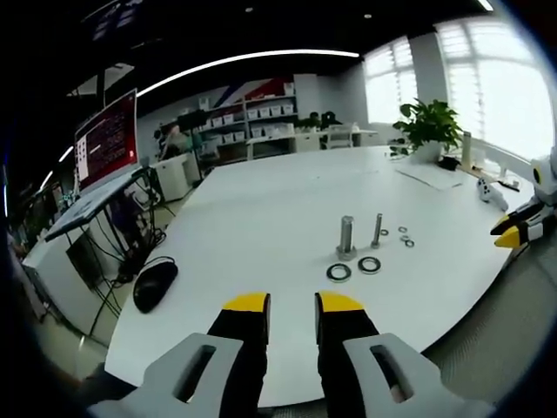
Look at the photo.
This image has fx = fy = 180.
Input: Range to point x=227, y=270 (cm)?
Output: 28.2 cm.
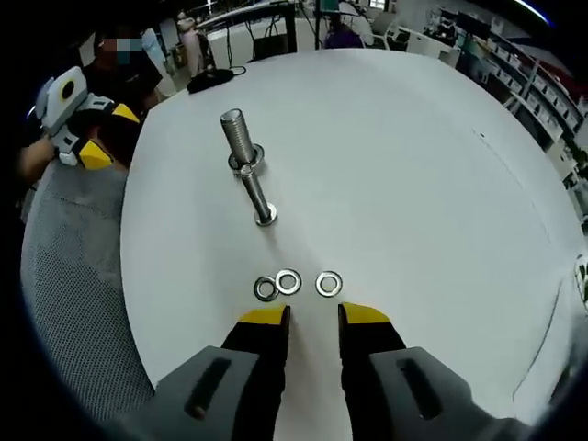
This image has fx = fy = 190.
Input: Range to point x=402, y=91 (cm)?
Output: 27.8 cm.
